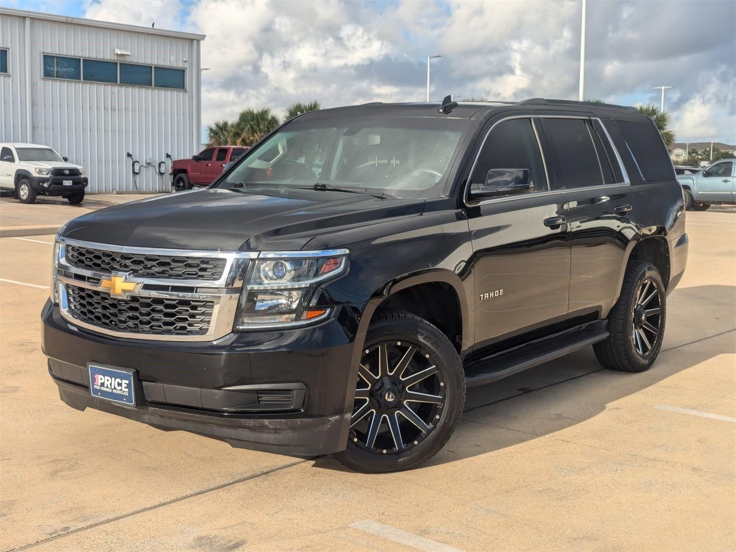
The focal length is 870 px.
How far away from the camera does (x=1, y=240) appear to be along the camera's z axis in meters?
15.6

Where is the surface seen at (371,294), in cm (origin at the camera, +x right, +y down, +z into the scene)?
(2, 8, 407)

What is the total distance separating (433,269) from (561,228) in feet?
4.76

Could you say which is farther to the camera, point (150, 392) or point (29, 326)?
point (29, 326)

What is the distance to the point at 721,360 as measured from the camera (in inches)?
281

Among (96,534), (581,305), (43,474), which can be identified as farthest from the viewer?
(581,305)

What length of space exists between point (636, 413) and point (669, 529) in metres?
1.86

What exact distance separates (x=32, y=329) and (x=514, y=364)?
15.1ft

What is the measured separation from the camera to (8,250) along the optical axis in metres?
14.0

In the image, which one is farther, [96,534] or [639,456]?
[639,456]

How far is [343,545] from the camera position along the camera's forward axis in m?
3.59

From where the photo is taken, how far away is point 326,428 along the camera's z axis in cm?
398

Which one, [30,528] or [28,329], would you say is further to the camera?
[28,329]

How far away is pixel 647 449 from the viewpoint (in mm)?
4883

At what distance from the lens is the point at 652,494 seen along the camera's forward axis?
421cm

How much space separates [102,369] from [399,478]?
61.2 inches

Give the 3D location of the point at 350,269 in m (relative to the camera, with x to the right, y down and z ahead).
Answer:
(-0.08, -0.03, 4.03)

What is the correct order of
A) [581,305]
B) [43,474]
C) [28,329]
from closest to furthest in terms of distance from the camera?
[43,474] < [581,305] < [28,329]

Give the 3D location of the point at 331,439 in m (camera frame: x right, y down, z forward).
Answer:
(-0.17, 0.75, 4.00)

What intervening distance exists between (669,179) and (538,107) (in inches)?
72.4

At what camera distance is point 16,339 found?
731 cm

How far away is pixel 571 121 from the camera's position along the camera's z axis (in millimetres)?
6129

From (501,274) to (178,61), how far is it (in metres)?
31.4
